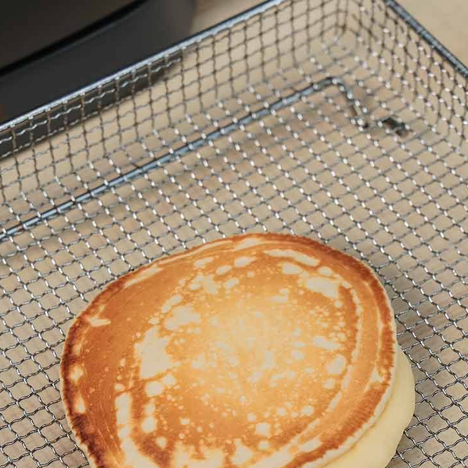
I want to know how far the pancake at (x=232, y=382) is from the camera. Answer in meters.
0.643 m
